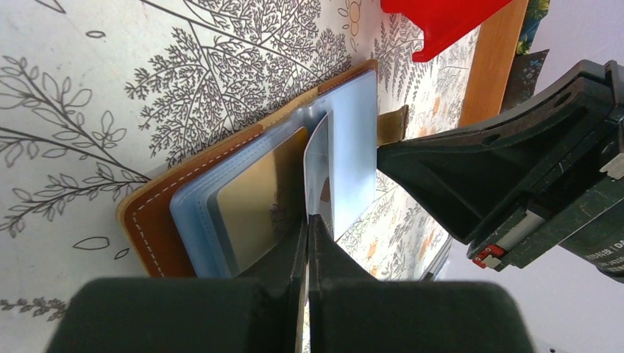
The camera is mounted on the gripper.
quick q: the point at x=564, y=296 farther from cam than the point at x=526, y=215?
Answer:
yes
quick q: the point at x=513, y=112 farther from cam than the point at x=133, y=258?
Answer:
yes
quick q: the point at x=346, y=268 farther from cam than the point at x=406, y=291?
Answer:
yes
